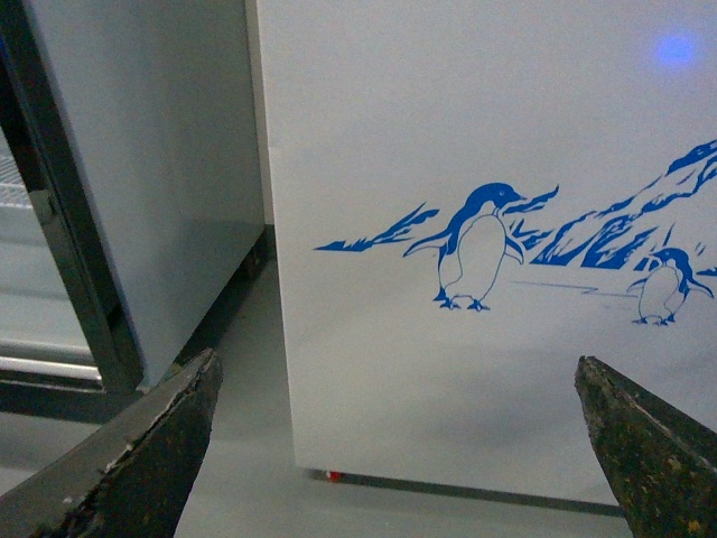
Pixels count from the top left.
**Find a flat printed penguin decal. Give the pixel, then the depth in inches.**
column 476, row 247, 14.8 inches

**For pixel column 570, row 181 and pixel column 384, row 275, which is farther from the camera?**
Probably pixel column 384, row 275.

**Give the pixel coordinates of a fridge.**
column 448, row 135

